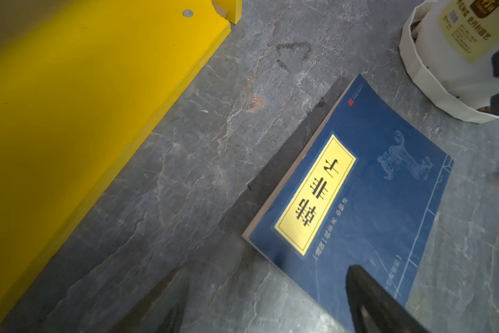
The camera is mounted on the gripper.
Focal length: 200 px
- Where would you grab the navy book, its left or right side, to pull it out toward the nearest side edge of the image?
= right
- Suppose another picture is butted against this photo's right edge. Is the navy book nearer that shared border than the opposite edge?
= yes
